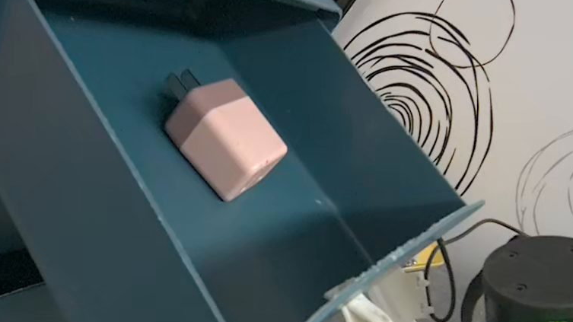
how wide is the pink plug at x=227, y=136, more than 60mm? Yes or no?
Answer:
no
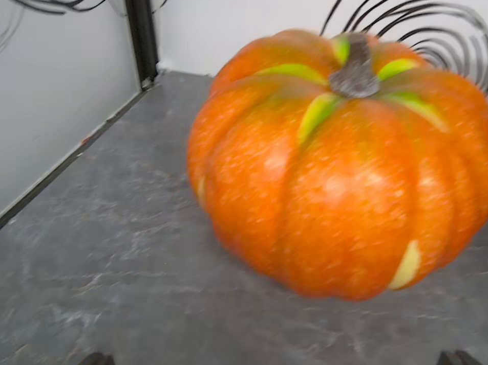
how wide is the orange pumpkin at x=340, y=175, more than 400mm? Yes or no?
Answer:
no
